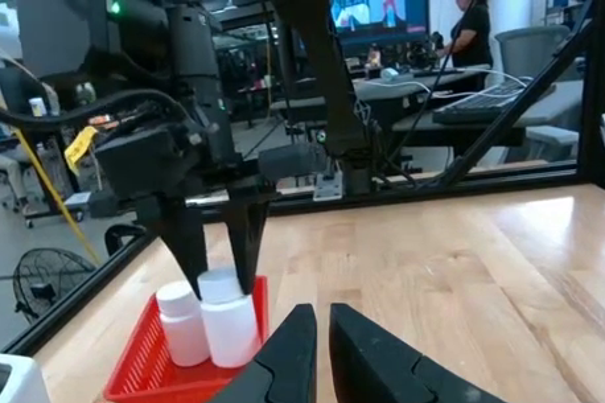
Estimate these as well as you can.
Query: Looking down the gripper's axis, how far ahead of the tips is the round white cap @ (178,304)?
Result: It's 0.226 meters.
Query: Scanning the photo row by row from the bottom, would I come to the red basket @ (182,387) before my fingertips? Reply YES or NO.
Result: YES.
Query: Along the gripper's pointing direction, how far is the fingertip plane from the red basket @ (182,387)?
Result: Close to 0.131 meters.
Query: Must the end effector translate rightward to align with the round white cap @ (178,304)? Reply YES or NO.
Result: NO
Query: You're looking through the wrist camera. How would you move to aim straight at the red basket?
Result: Correction is 0.073 meters to the left and 0.127 meters down.
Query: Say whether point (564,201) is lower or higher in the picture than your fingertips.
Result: Point (564,201) is higher in the picture.
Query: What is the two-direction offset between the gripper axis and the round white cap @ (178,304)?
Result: The in-plane displacement from the gripper axis to the round white cap @ (178,304) amounts to 0.095 meters to the left and 0.118 meters down.
